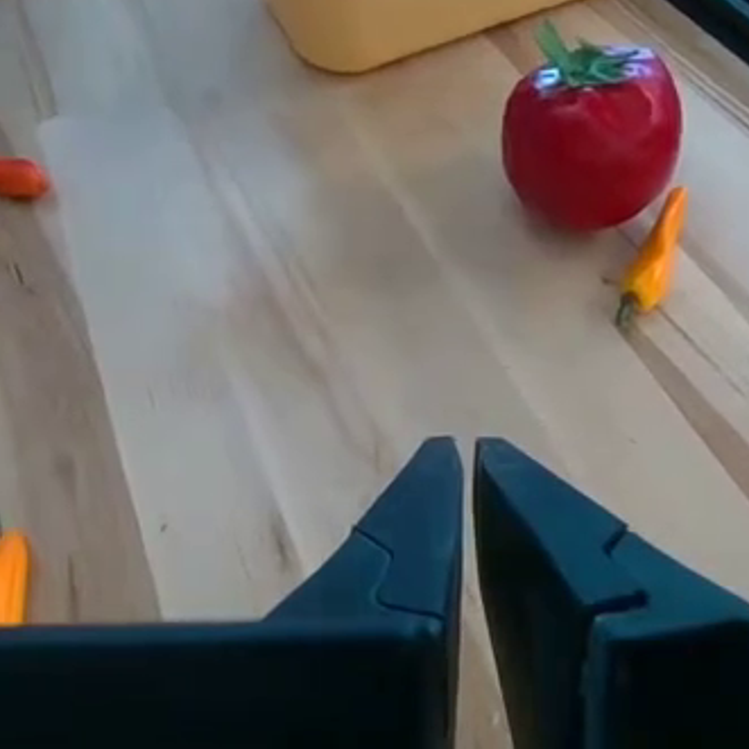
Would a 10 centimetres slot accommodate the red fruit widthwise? Yes
